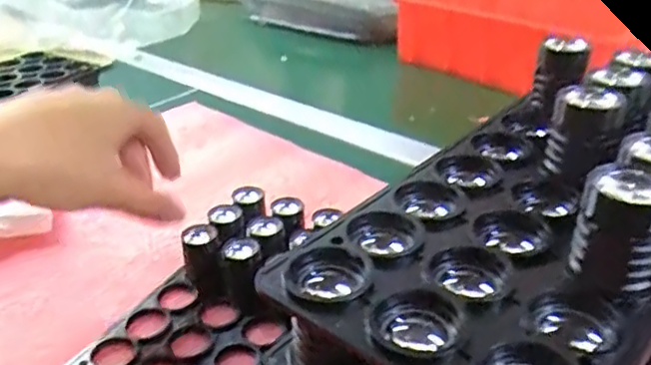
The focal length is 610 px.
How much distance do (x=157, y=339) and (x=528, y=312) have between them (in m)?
0.24

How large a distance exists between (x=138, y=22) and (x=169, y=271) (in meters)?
0.54

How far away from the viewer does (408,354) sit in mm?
160

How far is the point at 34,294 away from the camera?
384 millimetres

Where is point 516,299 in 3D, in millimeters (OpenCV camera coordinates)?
(54, 33, 174)

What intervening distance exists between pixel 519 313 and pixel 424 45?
615 mm

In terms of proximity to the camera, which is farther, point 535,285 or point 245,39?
point 245,39

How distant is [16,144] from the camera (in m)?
0.27

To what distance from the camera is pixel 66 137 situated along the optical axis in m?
0.28

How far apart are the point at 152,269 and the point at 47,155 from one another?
0.447 ft

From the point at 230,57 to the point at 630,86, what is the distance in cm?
85.4

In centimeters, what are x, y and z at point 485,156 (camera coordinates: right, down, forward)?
(6.5, -1.1, 24.8)

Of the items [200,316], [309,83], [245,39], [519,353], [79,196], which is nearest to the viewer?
[519,353]

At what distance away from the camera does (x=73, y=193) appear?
1.026 ft

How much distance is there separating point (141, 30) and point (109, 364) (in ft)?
2.06

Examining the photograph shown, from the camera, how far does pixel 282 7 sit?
3.120ft

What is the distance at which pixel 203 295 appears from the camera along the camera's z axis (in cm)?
38.2

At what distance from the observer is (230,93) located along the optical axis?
0.79 m

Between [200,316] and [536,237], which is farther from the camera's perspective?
[200,316]

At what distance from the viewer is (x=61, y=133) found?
0.28 meters

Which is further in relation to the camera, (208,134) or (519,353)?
(208,134)

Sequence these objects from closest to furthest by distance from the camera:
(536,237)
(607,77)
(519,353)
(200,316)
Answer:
(519,353) < (536,237) < (607,77) < (200,316)

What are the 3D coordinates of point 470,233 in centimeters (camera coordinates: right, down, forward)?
(4.8, 1.7, 20.2)
